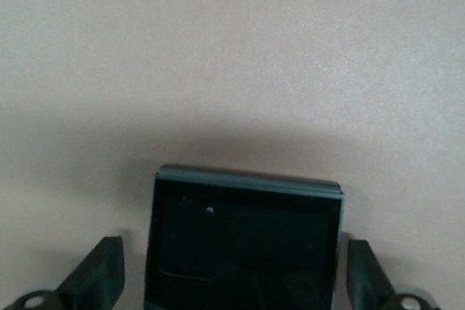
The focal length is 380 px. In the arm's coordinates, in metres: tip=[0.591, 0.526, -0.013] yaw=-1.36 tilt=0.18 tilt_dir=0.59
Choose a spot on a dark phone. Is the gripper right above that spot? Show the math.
Dark phone: pixel (242, 260)
Going straight down, the gripper lands at: (238, 247)
Gap right in the picture ~ 0.005 m
Gap up in the picture ~ 0.003 m
Picture right, in the arm's axes = (cos(yaw), sin(yaw)) = (cos(-1.36), sin(-1.36)) = (0.209, -0.978)
Picture up, in the arm's axes = (-sin(yaw), cos(yaw)) = (0.978, 0.209)
Move = gap right * picture right + gap up * picture up = 0.005 * (0.209, -0.978) + 0.003 * (0.978, 0.209) = (0.004, -0.004) m
New position = tip + move = (0.591, 0.526) + (0.004, -0.004) = (0.595, 0.522) m
Length of the move = sqrt(0.004**2 + (-0.004)**2) = 0.006 m
Lined up (within 0.02 m)? 0.006 < 0.02, so yes
